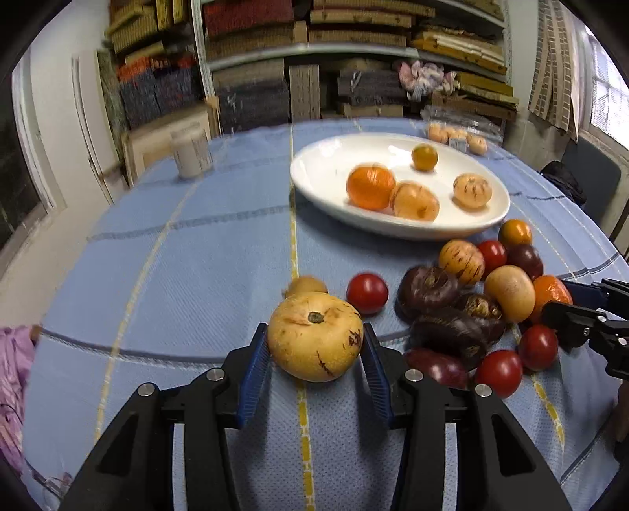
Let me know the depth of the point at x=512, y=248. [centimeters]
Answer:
15.3
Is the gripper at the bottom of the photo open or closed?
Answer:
Open, at least partly
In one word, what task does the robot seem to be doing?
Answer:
Sorting
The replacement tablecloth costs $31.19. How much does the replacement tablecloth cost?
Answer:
The replacement tablecloth costs $31.19.
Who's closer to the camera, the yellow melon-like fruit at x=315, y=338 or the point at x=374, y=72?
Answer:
yellow melon-like fruit at x=315, y=338
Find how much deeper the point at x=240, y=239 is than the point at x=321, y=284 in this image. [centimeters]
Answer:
7.1
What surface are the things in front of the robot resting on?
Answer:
They are on a table covered with a blue cloth that has yellow stripes.
